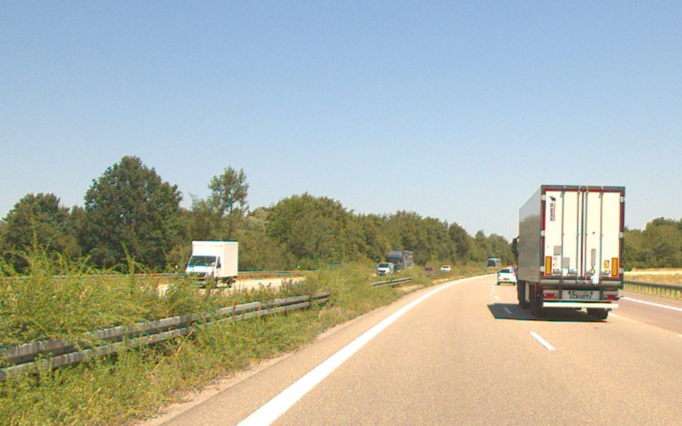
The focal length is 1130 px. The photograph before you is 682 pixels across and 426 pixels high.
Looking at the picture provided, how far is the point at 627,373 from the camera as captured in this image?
16452 mm

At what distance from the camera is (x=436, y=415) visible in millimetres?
11678

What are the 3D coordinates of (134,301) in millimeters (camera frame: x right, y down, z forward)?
(-2692, 1110, 15113)

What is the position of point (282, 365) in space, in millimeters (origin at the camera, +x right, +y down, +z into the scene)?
(-896, 2228, 17329)

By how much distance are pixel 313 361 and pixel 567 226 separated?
54.9ft

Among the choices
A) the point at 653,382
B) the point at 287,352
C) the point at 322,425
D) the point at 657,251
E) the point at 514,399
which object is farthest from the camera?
the point at 657,251

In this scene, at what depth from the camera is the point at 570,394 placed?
13509 millimetres

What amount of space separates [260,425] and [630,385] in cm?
591

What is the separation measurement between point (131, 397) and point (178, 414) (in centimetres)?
54

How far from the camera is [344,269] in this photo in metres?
44.6

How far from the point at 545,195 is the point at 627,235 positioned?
2678 millimetres

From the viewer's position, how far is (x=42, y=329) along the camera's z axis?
1173 centimetres

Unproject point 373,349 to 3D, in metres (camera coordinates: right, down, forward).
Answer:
(0.60, 2.43, 21.04)

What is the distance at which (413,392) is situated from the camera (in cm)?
1381

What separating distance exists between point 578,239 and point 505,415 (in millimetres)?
22327

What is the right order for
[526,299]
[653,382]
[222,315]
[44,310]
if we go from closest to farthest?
[44,310] < [653,382] < [222,315] < [526,299]

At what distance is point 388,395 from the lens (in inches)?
528

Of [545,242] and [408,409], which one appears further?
[545,242]

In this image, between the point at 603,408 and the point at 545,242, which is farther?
the point at 545,242

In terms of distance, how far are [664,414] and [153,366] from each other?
5750 millimetres

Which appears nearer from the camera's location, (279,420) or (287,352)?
(279,420)

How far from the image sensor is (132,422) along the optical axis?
11.2m

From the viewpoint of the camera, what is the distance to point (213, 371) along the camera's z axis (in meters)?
15.3
